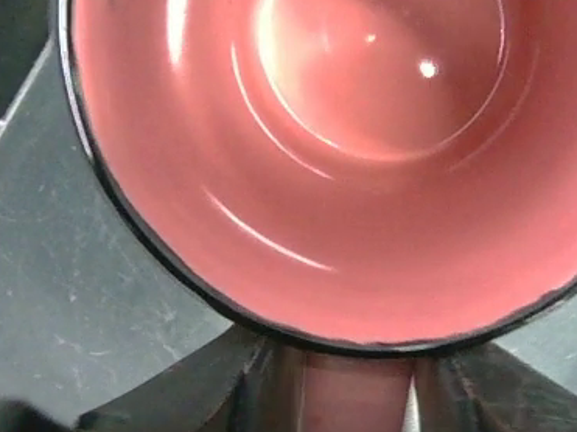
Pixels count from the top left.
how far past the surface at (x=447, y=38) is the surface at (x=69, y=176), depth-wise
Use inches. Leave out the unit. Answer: 3.7
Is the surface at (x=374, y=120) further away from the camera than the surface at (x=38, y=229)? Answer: no
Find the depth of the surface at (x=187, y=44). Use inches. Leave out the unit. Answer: 4.7
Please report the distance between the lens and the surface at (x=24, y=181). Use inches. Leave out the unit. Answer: 8.9
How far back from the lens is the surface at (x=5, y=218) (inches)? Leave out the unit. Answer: 9.1
